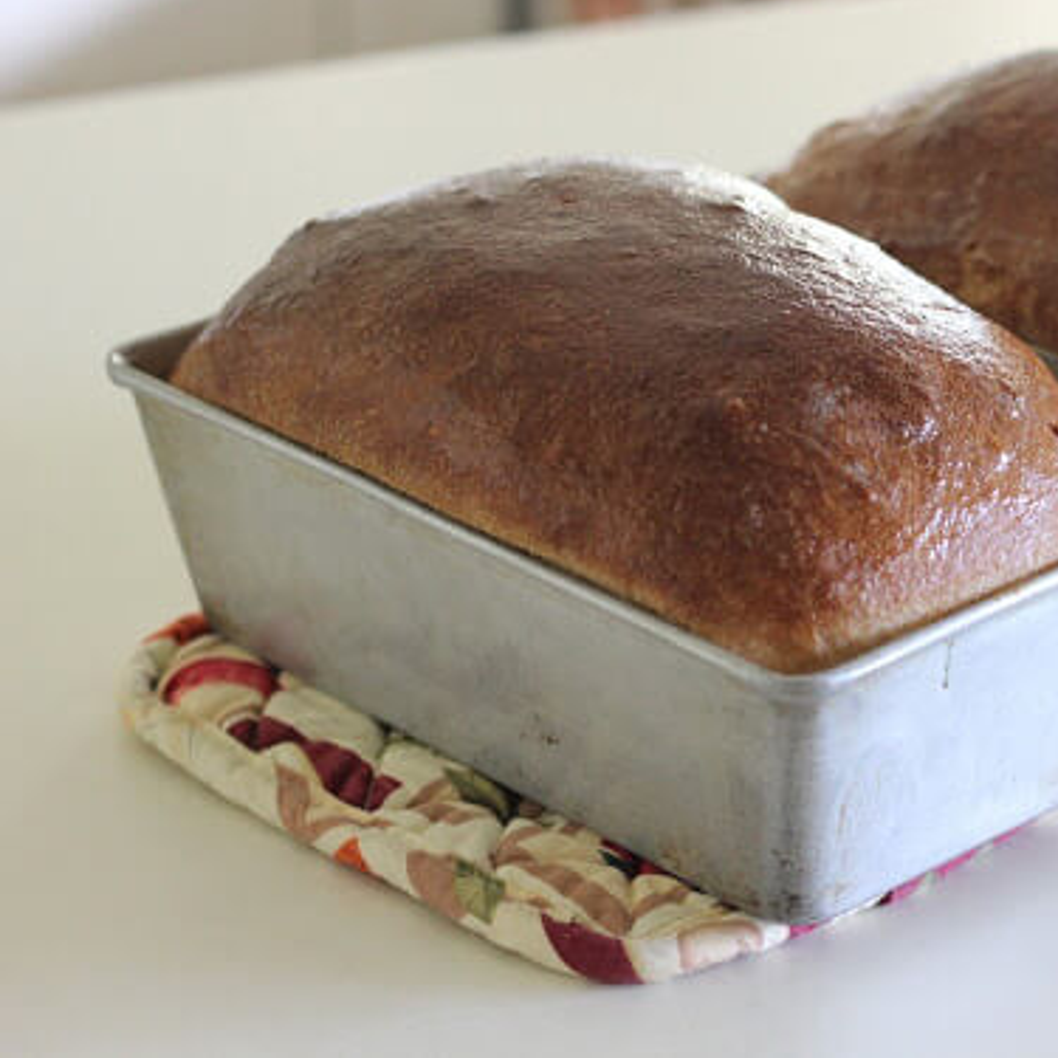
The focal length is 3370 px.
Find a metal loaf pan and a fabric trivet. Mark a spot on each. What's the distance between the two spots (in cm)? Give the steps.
Metal loaf pan: at (667, 684), depth ≈ 72.3 cm
Fabric trivet: at (427, 819), depth ≈ 78.6 cm
Offset across the image ≈ 7.0 cm
Depth offset = 78.6 - 72.3 = 6.3 cm
Total distance = √(offset across the image² + depth offset²) = √(7.0² + 6.3²) = 9.4 cm
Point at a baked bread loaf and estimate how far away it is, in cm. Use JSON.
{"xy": [672, 399], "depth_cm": 74.9}
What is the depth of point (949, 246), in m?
0.913
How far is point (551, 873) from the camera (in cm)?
76.6
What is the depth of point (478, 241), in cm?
81.4
